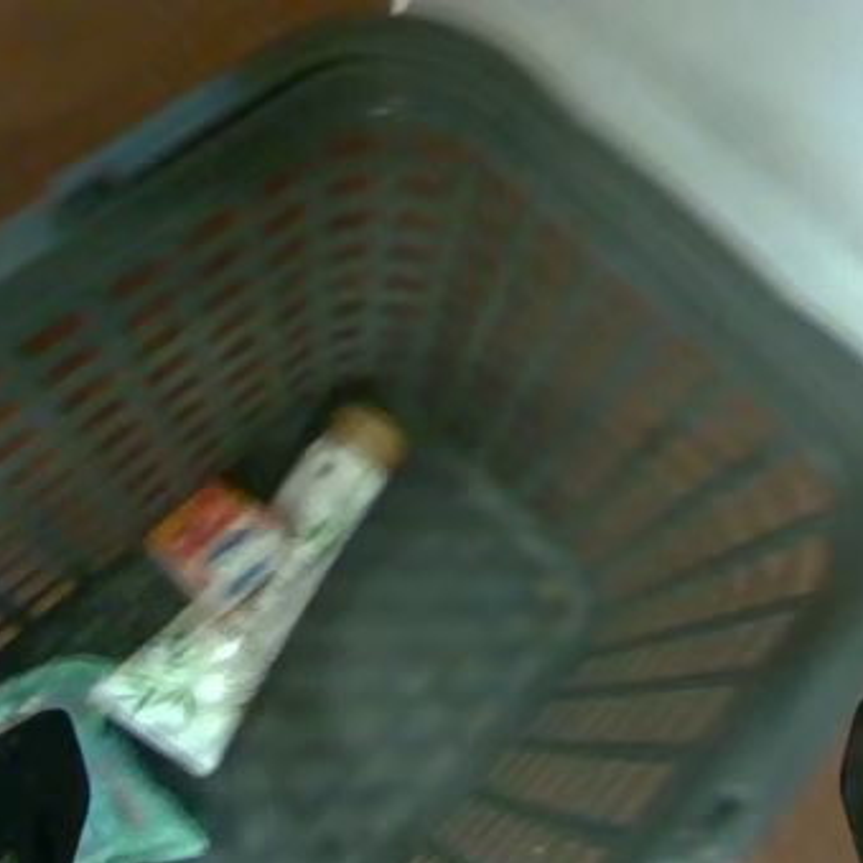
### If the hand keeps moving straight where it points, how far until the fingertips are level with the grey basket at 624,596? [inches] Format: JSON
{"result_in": 13.3}

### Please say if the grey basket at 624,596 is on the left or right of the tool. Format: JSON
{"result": "right"}

